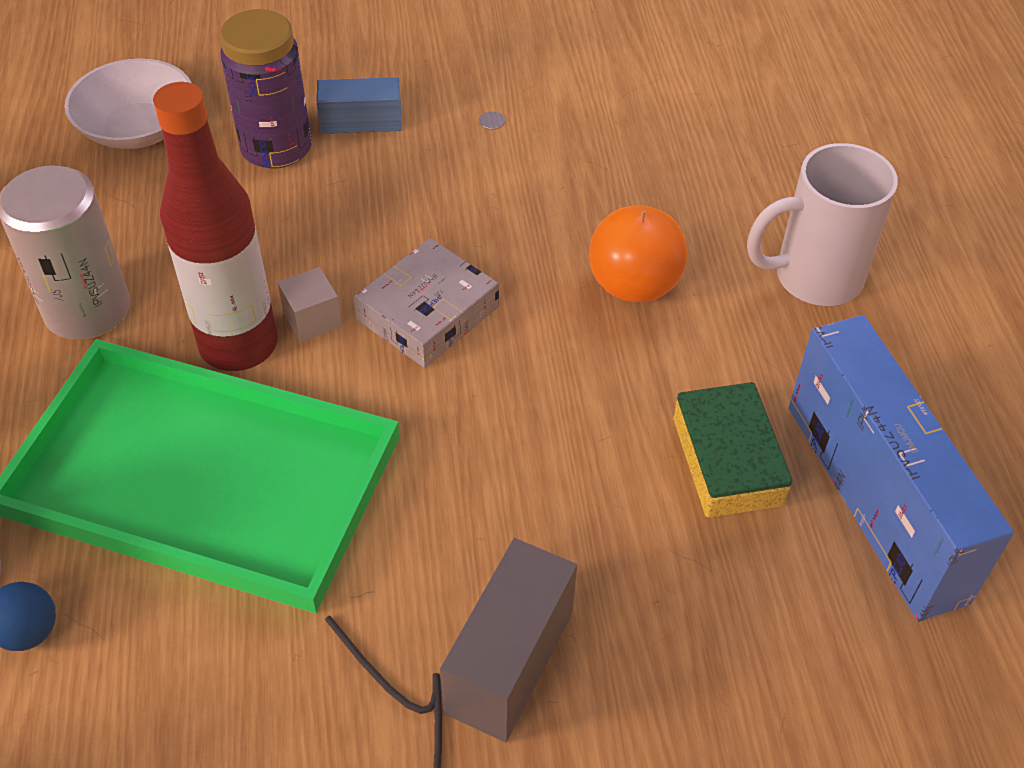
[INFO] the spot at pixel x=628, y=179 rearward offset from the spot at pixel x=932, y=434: 27.5 centimeters
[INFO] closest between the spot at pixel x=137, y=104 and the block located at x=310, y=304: the block located at x=310, y=304
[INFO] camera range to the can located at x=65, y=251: 88.5 centimeters
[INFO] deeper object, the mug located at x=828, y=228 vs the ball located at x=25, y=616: the mug
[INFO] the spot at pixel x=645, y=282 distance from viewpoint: 94.5 centimeters
